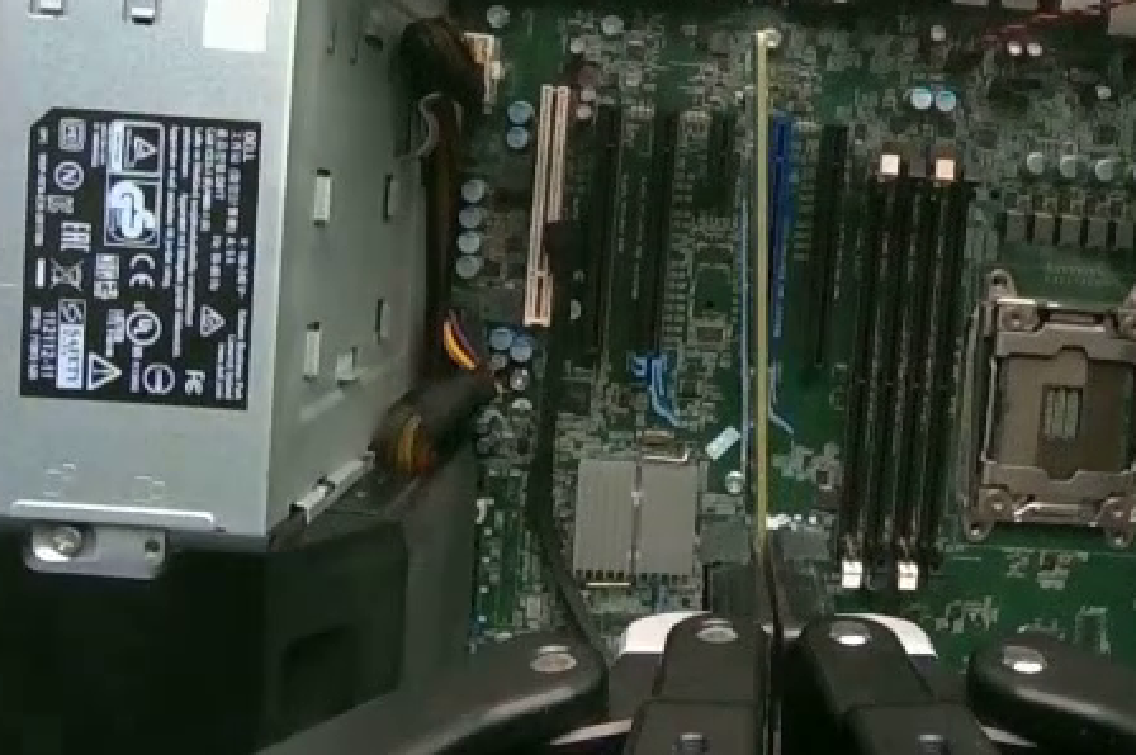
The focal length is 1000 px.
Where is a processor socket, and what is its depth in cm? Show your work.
Position in the image: (1076, 368)
Opposite edges: (1062, 523), (1075, 305)
Apparent size = sqrt((1075 - 1062)^2 + (523 - 305)^2) = 218 px
Actual size ≈ 8.2 cm
Depth = focal length * actual size / apparent size = 1000 * 8.2 / 218 = 37.6 cm
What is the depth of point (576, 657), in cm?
9.9
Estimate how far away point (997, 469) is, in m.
0.372
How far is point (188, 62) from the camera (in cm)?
21.8
